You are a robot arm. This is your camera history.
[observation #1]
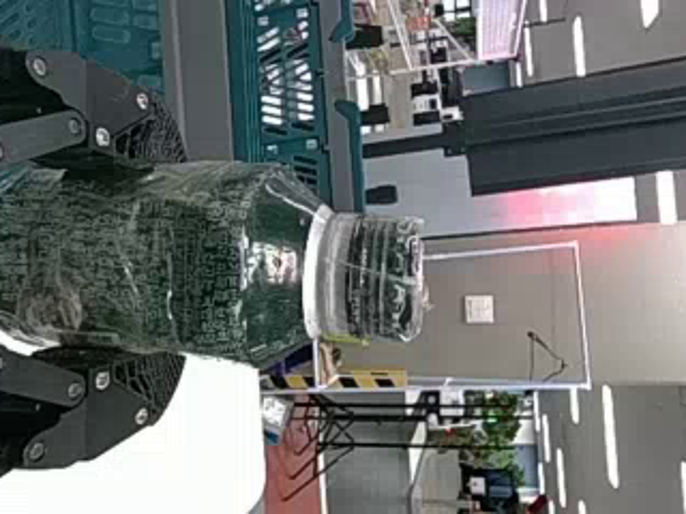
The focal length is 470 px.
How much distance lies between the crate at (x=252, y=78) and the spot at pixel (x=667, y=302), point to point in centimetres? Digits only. 206
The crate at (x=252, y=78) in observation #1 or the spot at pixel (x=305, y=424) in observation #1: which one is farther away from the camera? spot at pixel (x=305, y=424) in observation #1
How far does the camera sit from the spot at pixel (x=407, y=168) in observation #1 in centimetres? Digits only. 233
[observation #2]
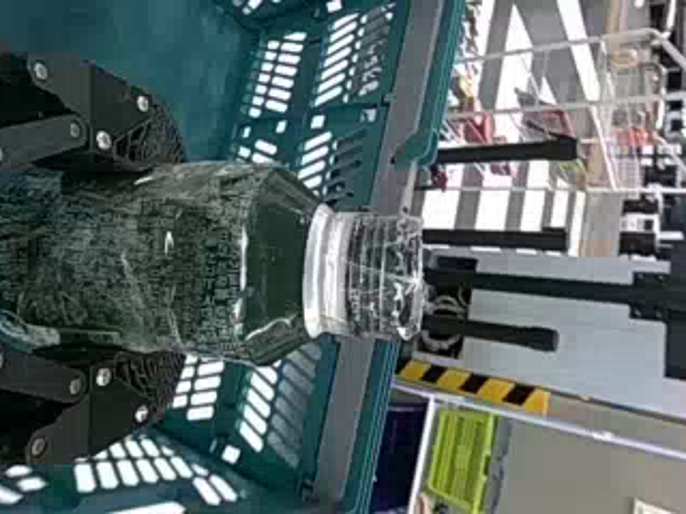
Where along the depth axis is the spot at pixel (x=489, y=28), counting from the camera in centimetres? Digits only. 293
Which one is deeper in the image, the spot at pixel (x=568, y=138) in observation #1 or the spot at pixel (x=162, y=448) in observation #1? spot at pixel (x=568, y=138) in observation #1
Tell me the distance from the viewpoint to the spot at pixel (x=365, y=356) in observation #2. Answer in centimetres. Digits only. 32
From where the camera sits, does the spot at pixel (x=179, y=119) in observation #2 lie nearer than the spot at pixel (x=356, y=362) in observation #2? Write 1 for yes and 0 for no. 0
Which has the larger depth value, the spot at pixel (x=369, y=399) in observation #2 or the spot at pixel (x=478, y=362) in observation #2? spot at pixel (x=478, y=362) in observation #2
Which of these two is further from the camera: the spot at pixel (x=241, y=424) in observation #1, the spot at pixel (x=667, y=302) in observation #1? spot at pixel (x=667, y=302) in observation #1
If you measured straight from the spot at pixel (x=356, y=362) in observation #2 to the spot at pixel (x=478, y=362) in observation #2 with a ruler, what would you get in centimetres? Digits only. 182
